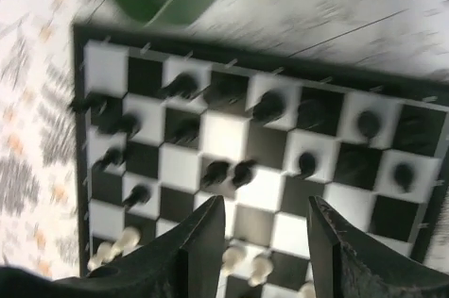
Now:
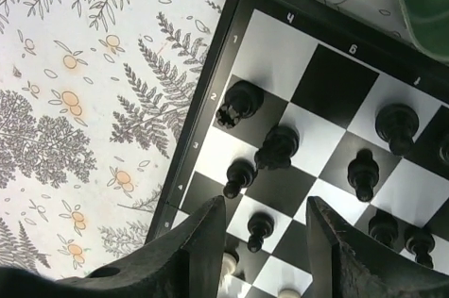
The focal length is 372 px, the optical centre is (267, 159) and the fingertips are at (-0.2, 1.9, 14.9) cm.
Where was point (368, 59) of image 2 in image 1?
[158, 49]
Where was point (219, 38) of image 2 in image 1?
[78, 66]
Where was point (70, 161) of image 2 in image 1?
[23, 190]
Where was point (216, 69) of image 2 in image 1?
[84, 88]
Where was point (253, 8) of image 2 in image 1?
[88, 39]
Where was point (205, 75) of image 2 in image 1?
[79, 95]
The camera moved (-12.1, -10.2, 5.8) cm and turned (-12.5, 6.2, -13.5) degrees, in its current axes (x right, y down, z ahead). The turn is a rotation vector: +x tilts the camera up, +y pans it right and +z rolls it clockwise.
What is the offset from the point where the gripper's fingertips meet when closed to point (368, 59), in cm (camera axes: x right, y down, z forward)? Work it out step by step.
In image 1: (158, 49)
Lens distortion: small
With the camera's turn undone = (158, 49) rotated by (12.5, -6.2, 13.5) degrees = (142, -85)
Parallax in x = 142 - 368 = -226 px
Pixels from centre = 142 - 267 = -125 px
Depth = (focal length * move right - pixels from centre * move ahead) / parallax = (372 * (-12.1) - (-125) * 5.8) / (-226) = (-4501.2 - (-725)) / (-226) = -3776.2 / (-226) = 16.7 cm
Right of the camera = (x - centre x) * depth / focal length = (368 - 267) * 16.7 / 372 = 4.5 cm
Down from the camera = (y - centre y) * depth / focal length = (59 - 159) * 16.7 / 372 = -4.5 cm
Offset = (right, down, depth) - fingertips = (4.5, -4.5, 16.7) - (-0.2, 1.9, 14.9) = (4.7, -6.4, 1.8) cm
Between the fingers? no
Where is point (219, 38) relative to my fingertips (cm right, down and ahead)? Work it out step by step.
In image 1: (78, 66)
Lens distortion: small
With the camera's turn undone = (78, 66) rotated by (12.5, -6.2, 13.5) degrees = (44, -92)
Parallax in x = 44 - 219 = -175 px
Pixels from centre = 44 - 267 = -223 px
Depth = (focal length * move right - pixels from centre * move ahead) / parallax = (372 * (-12.1) - (-223) * 5.8) / (-175) = (-4501.2 - (-1293.4)) / (-175) = -3207.8 / (-175) = 18.3 cm
Right of the camera = (x - centre x) * depth / focal length = (219 - 267) * 18.3 / 372 = -2.4 cm
Down from the camera = (y - centre y) * depth / focal length = (38 - 159) * 18.3 / 372 = -6.0 cm
Offset = (right, down, depth) - fingertips = (-2.4, -6.0, 18.3) - (-0.2, 1.9, 14.9) = (-2.2, -7.9, 3.4) cm
Between the fingers? no
